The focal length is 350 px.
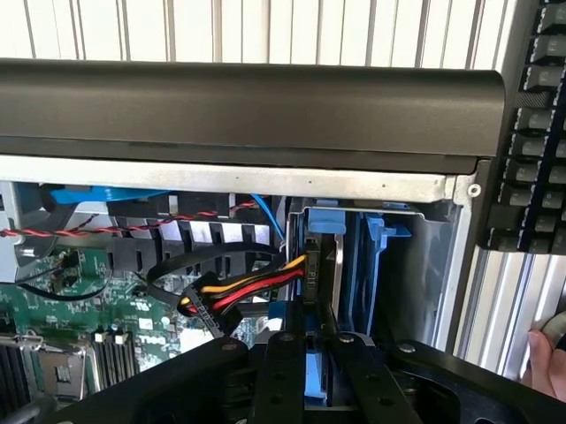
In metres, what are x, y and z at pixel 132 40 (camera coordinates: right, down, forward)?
(-0.127, -0.148, 0.291)

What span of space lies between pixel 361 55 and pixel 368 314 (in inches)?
8.05

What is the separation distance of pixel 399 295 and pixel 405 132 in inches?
4.78

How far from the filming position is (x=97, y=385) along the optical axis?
367mm

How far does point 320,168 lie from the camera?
134mm

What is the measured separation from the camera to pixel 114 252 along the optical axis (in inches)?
9.32

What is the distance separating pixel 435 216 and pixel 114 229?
0.624ft

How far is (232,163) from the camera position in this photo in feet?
0.448

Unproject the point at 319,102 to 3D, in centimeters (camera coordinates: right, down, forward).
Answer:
(1.3, -4.2, 12.7)

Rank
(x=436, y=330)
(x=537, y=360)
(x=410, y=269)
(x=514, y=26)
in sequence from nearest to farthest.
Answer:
(x=436, y=330) → (x=410, y=269) → (x=514, y=26) → (x=537, y=360)

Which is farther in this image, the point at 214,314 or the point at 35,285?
the point at 35,285

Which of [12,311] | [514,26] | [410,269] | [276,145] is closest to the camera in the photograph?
[276,145]

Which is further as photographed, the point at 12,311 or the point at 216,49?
the point at 12,311

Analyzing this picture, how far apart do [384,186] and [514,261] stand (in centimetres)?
25.9

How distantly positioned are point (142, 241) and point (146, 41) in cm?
17.6

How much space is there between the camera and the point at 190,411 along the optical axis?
0.089 metres

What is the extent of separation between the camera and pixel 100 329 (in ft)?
1.138

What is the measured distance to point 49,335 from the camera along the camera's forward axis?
0.357m

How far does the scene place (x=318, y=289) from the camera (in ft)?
0.550

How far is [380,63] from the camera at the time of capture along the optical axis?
0.280 metres

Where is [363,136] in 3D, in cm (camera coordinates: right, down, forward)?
(3.0, -2.9, 12.8)

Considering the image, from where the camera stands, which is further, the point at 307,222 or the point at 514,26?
the point at 514,26

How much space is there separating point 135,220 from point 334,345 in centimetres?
16.8
